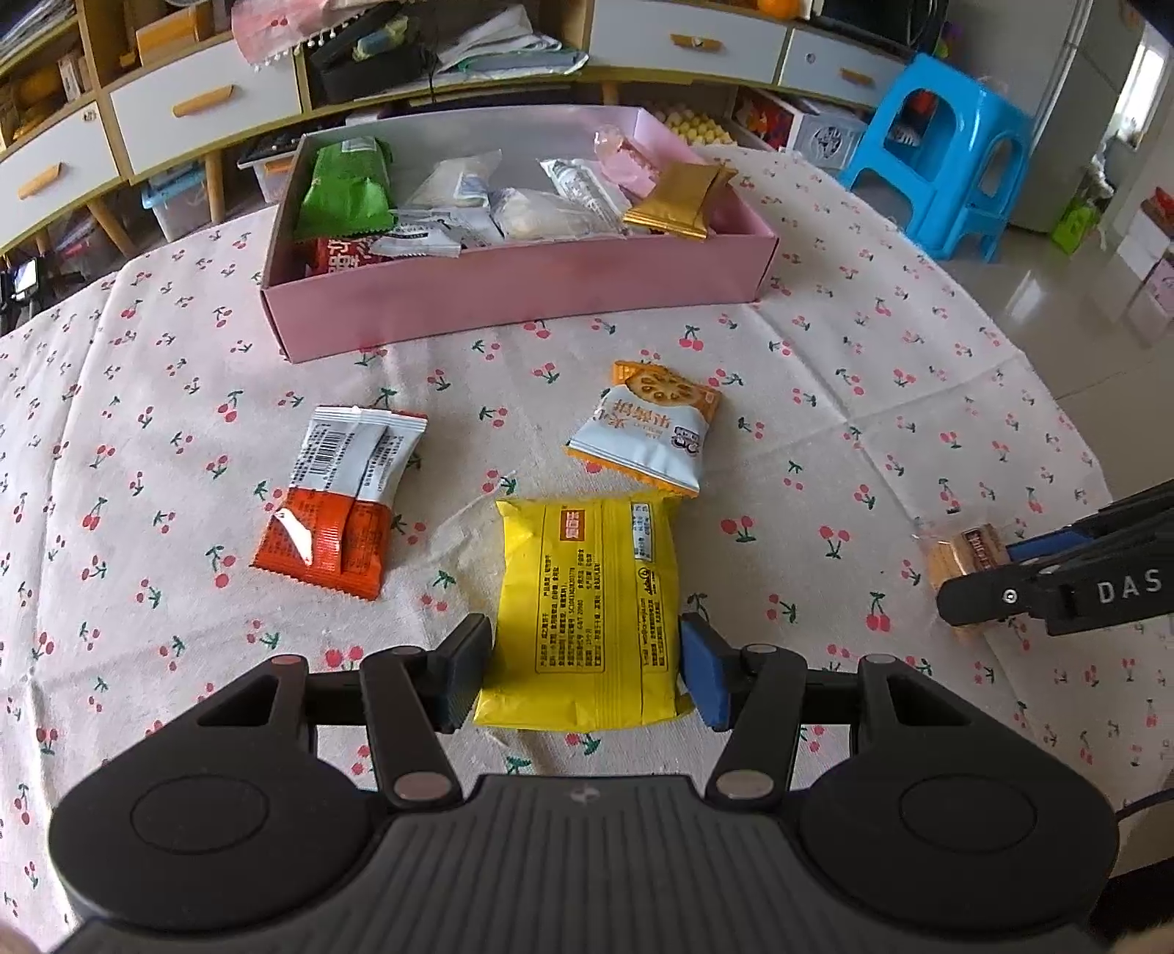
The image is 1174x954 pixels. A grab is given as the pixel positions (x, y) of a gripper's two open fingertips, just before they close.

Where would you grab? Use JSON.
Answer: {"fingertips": [[273, 482], [426, 509]]}

